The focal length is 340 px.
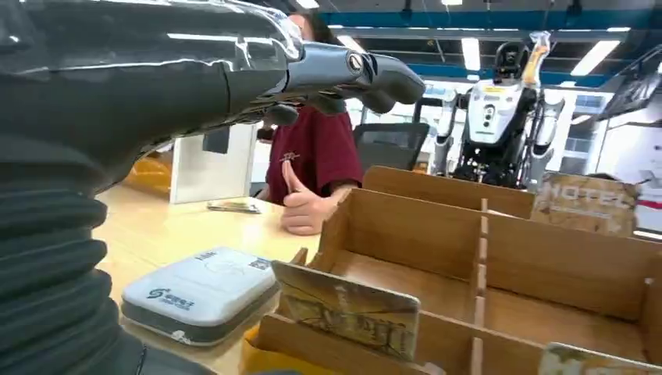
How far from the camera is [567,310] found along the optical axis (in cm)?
20.9

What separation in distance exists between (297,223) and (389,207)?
0.308 meters

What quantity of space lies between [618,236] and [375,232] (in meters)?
0.148

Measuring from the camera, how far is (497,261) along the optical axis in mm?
220

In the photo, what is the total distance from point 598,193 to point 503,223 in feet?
0.195

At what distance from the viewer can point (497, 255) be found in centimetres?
21.9

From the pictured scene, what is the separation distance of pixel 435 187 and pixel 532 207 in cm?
6.6

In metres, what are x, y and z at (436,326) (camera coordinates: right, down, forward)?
(0.044, 0.060, 0.145)

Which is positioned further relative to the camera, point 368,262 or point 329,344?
point 368,262

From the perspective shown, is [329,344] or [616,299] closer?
[329,344]

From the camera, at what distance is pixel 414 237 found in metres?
0.235

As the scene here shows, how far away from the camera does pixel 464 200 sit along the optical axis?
0.250m

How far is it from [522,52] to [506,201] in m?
1.757

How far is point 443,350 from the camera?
0.145m

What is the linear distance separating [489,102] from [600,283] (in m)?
1.626

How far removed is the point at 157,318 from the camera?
0.221 m

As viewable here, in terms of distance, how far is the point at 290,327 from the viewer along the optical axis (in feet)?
0.481

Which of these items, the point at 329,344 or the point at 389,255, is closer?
the point at 329,344

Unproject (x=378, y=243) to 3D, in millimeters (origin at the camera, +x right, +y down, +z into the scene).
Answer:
(30, 40, 246)

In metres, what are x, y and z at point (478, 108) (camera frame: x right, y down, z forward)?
(0.711, -0.402, 1.668)

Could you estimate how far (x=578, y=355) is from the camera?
3.91 inches
